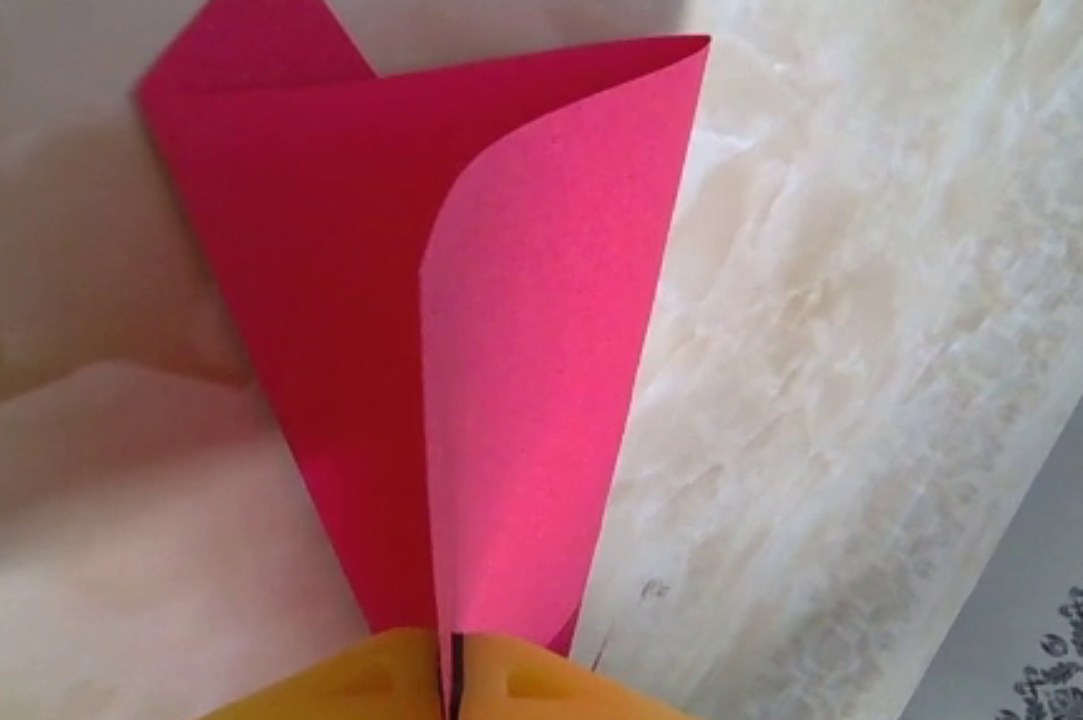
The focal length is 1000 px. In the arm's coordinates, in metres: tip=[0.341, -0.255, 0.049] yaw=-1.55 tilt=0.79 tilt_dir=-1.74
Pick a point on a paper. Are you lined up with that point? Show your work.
Paper: pixel (452, 253)
Where the gripper would land if it went straight down: (245, 504)
Gap right in the picture ≈ 0.026 m
Gap up in the picture ≈ 0.025 m
Picture right, in the arm's axes = (cos(yaw), sin(yaw)) = (cos(-1.55), sin(-1.55)) = (0.021, -1.000)
Picture up, in the arm's axes = (-sin(yaw), cos(yaw)) = (1.000, 0.021)
Move = gap right × picture right + gap up × picture up = 0.026 × (0.021, -1.000) + 0.025 × (1.000, 0.021) = (0.026, -0.025) m
Target = tip + move = (0.341, -0.255) + (0.026, -0.025) = (0.367, -0.280) m
Length of the move = √(0.026² + (-0.025)²) = 0.036 m
Lined up (within 0.02 m)? 0.036 ≥ 0.02, so no
